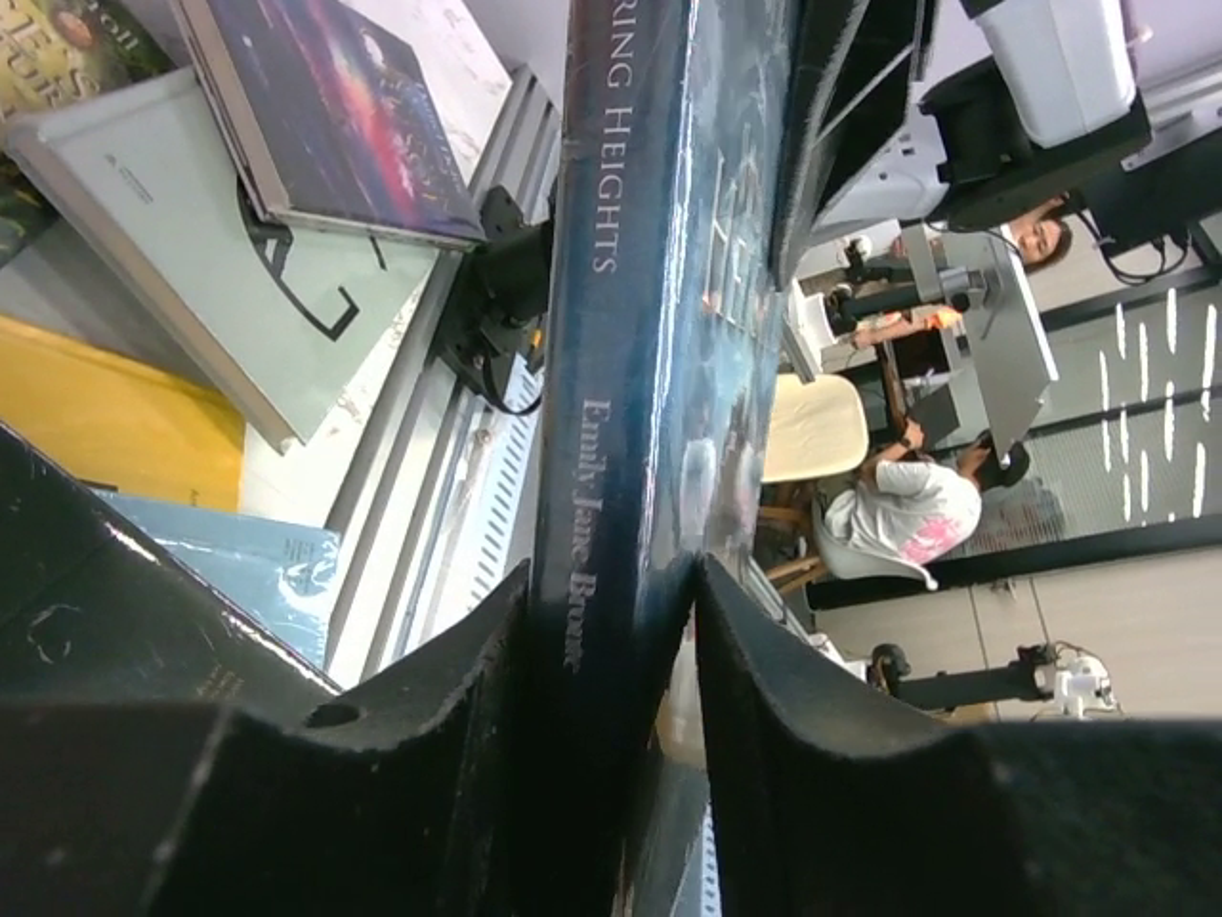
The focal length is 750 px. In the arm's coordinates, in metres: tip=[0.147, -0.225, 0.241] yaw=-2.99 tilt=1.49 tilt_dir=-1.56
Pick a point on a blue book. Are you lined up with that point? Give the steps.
Blue book: at (273, 568)
Spot straight below the gripper: (613, 555)
Offset right in the image ≈ 0.051 m (as if seen from straight overhead; perspective puts the point's pixel left of the landing spot)
Offset up in the image ≈ 0.058 m
Image right, in the arm's axes = (cos(yaw), sin(yaw)) = (cos(-2.99), sin(-2.99)) = (-0.989, -0.151)
Image up, in the arm's axes = (-sin(yaw), cos(yaw)) = (0.151, -0.989)
Move = offset right · image right + offset up · image up = 0.051 · (-0.989, -0.151) + 0.058 · (0.151, -0.989) = (-0.042, -0.065) m
Target = tip + move = (0.147, -0.225) + (-0.042, -0.065) = (0.105, -0.290) m
Length of the move = √((-0.042)² + (-0.065)²) = 0.077 m
Lined up (within 0.02 m)? 0.077 ≥ 0.02, so no
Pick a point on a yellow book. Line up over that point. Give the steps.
Yellow book: at (134, 428)
Spot straight below the gripper: (613, 555)
Offset right in the image ≈ -0.009 m
Offset up in the image ≈ 0.101 m
Image right, in the arm's axes = (cos(yaw), sin(yaw)) = (cos(-2.99), sin(-2.99)) = (-0.989, -0.151)
Image up, in the arm's axes = (-sin(yaw), cos(yaw)) = (0.151, -0.989)
Move = offset right · image right + offset up · image up = -0.009 · (-0.989, -0.151) + 0.101 · (0.151, -0.989) = (0.024, -0.099) m
Target = tip + move = (0.147, -0.225) + (0.024, -0.099) = (0.171, -0.324) m
Length of the move = √(0.024² + (-0.099)²) = 0.102 m
Lined up before moving (within 0.02 m)? 0.102 ≥ 0.02, so no
